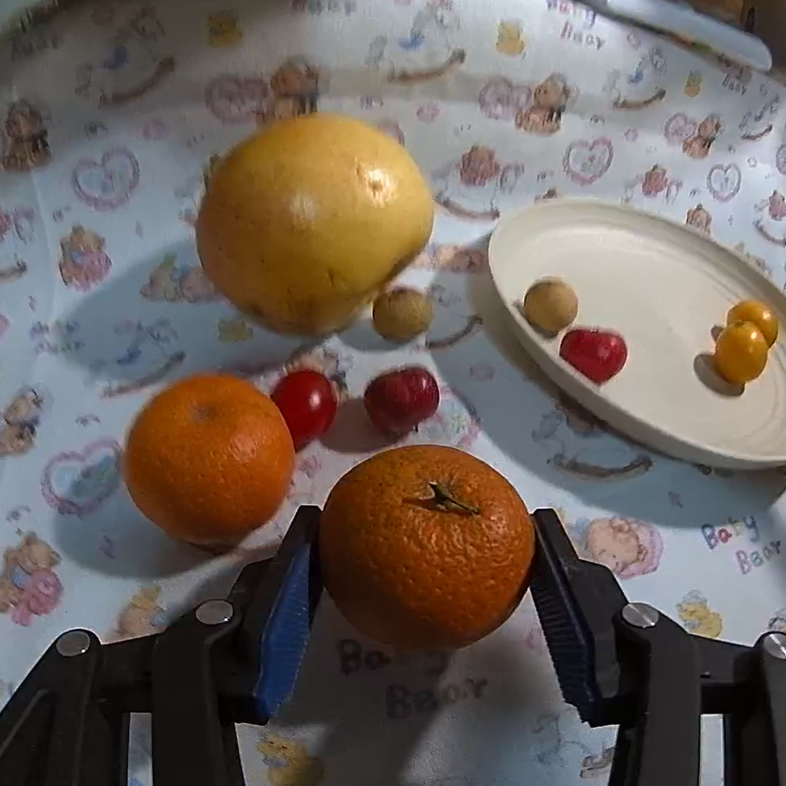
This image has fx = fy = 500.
If an ultrasonic sensor beside the lens pinged both, which echo would return first: the brown ball or the orange at column 429, row 546?
[a] the orange [b] the brown ball
Answer: a
Which edge should a side-to-side scan start from, right or left, if the orange at column 429, row 546 is meant to come after the cherry tomato at column 304, row 405?
[a] right [b] left
Answer: b
Using column numbers that increase to the right, is the column of the cherry tomato at column 304, row 405 the bigger number compared with the orange at column 429, row 546?
[a] yes [b] no
Answer: b
